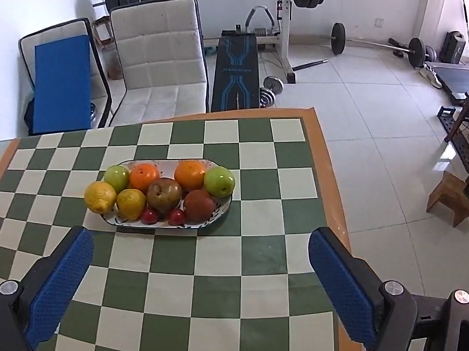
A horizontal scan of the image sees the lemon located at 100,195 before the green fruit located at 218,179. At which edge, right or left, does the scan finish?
right

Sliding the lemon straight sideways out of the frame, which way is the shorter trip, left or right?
left

